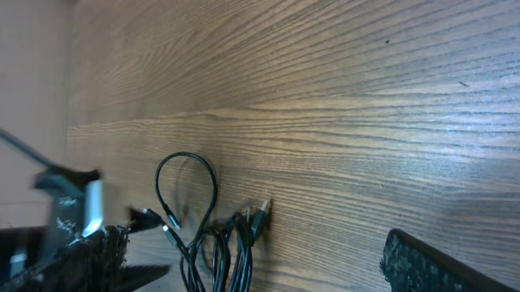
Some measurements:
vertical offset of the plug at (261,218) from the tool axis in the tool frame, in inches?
down 5

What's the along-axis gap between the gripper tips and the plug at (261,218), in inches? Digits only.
6

